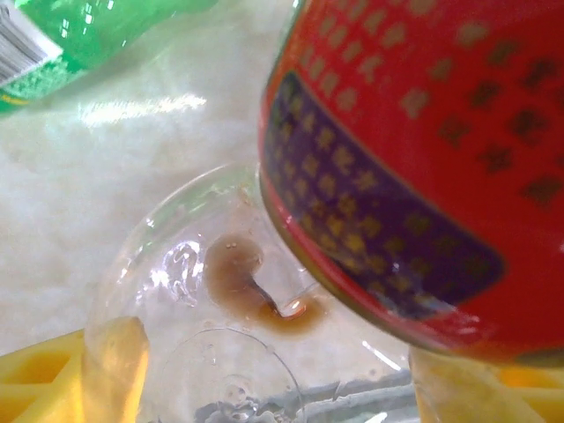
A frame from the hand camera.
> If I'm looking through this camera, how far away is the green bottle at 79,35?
roughly 9.5 cm
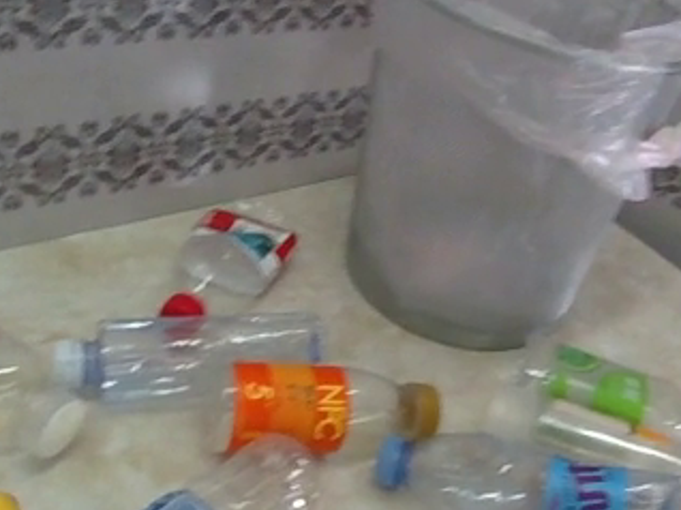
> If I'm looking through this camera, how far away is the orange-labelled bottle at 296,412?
roughly 54.4 cm
